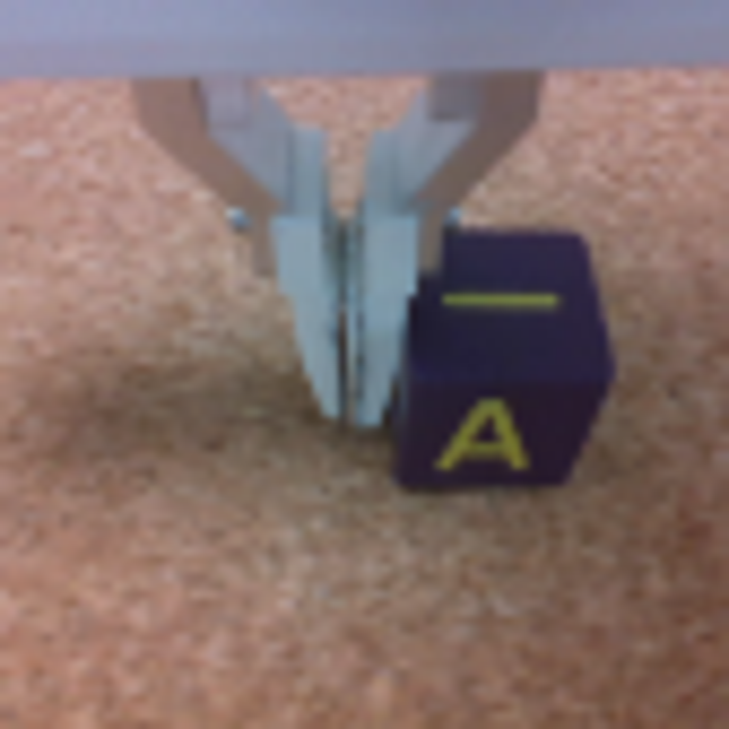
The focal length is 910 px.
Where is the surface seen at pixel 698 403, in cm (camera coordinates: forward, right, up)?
(18.9, 6.7, -0.8)

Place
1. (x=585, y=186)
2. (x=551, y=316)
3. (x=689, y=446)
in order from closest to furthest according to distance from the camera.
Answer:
1. (x=689, y=446)
2. (x=551, y=316)
3. (x=585, y=186)

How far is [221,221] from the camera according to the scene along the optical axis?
0.736 feet

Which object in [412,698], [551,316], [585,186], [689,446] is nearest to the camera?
[412,698]

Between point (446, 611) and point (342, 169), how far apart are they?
4.70 inches

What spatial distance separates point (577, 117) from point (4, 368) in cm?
15.6

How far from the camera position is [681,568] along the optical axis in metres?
0.168

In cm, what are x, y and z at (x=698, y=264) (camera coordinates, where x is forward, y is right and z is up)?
(21.2, 7.5, 2.3)

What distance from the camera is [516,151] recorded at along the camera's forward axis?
0.237 meters

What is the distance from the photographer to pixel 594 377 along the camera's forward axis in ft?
0.678

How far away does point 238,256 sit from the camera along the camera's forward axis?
0.217 metres

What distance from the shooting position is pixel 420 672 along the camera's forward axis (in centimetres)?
15.7

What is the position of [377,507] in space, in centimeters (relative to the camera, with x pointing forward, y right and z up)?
(17.6, 0.1, -2.7)

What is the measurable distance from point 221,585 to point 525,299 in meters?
0.079

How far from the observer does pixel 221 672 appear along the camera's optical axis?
0.517 feet

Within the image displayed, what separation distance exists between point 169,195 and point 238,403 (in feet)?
0.223

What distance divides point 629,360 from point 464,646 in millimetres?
73

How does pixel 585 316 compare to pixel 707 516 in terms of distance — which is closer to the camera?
pixel 707 516

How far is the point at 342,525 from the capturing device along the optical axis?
0.174 meters

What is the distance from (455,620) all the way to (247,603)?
3.7 cm

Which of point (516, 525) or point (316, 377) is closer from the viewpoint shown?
point (516, 525)

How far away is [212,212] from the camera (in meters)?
0.226

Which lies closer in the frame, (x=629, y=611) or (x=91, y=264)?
(x=629, y=611)
